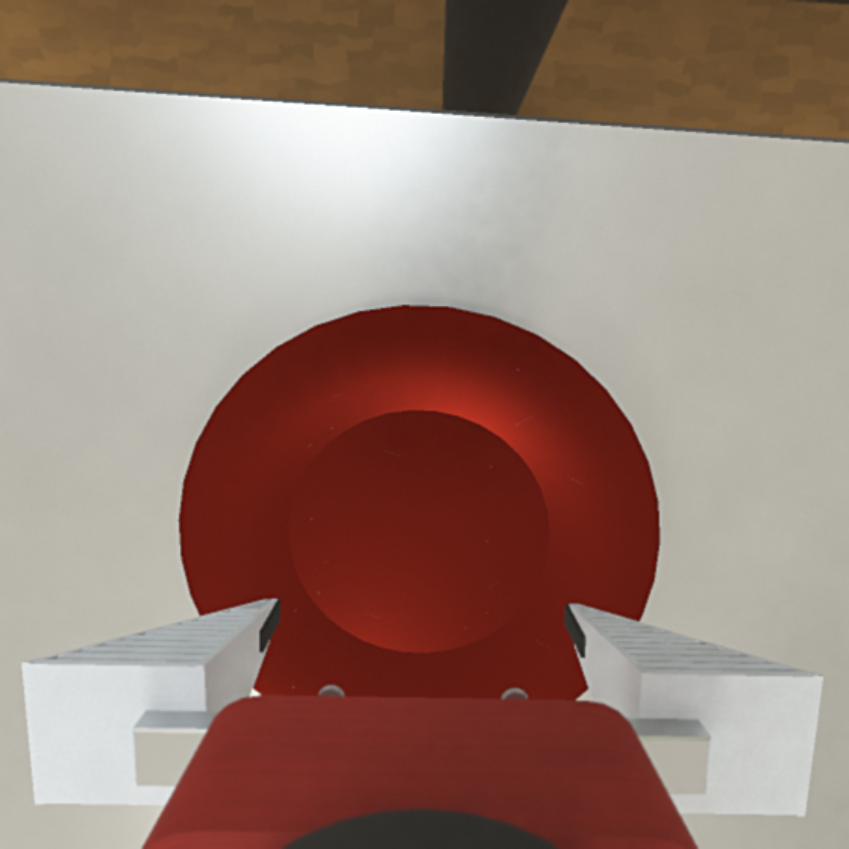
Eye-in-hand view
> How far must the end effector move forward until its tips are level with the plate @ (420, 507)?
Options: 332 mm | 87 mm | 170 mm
87 mm
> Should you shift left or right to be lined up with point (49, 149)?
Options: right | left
left
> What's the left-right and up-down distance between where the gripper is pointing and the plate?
1 mm to the left, then 5 mm up
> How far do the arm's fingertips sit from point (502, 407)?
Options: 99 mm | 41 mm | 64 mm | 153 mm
99 mm
